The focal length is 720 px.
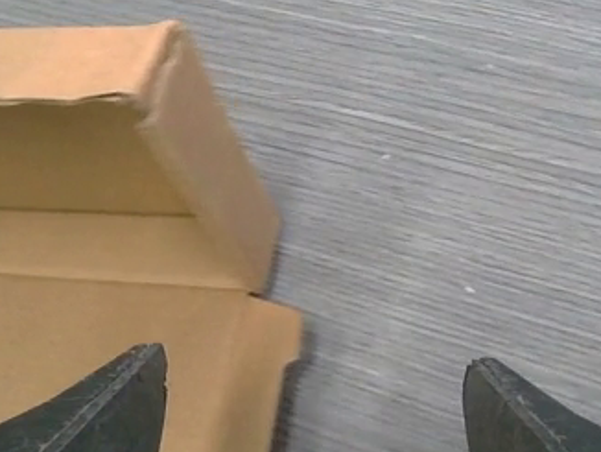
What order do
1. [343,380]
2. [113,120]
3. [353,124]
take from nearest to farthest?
[113,120]
[343,380]
[353,124]

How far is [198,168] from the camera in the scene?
6.65 inches

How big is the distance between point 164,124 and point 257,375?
8.0 centimetres

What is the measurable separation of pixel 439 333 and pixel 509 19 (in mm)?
118

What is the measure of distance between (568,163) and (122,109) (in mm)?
137

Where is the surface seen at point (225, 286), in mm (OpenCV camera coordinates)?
(-22, 18, 214)

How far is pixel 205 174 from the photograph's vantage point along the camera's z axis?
0.565 ft

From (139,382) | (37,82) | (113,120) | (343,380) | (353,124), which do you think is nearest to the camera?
(139,382)

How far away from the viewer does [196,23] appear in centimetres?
27.6

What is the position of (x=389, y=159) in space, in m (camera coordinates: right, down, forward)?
(0.029, -0.021, 0.236)

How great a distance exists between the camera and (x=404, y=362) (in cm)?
20.5

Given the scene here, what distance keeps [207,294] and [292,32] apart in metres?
0.107

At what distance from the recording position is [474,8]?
0.849 feet

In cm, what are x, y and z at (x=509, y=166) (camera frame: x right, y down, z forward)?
(6.6, -1.8, 22.8)

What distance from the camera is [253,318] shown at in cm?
20.9

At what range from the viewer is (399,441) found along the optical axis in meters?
0.195

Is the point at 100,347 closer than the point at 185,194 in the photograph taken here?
No

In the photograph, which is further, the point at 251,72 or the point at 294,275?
the point at 251,72

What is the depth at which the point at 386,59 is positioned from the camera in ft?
0.835

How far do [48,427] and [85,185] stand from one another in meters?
0.123

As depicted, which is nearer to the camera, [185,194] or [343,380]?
[185,194]

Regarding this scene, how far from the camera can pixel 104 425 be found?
0.110 metres
